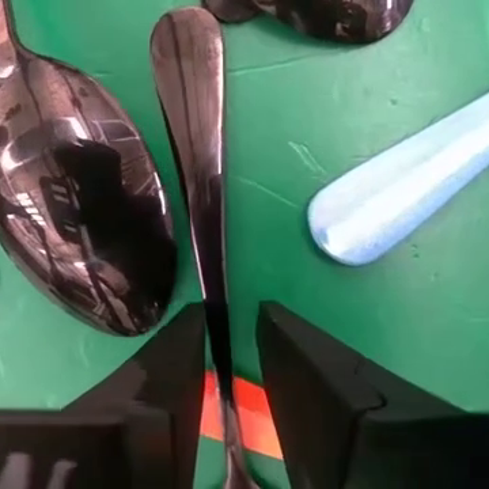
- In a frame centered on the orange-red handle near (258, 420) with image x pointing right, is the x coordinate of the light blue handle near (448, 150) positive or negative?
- Positive.
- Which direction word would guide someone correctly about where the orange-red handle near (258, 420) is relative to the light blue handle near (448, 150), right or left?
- Left.
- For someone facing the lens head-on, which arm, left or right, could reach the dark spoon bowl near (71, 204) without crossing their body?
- Right.
